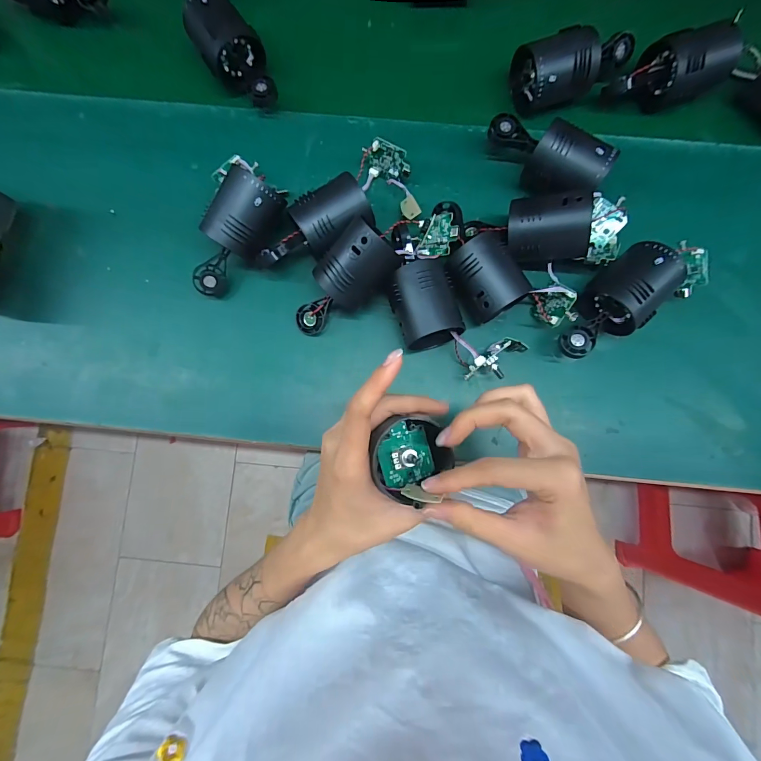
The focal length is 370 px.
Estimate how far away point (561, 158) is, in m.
0.325
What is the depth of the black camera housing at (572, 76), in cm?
37.1
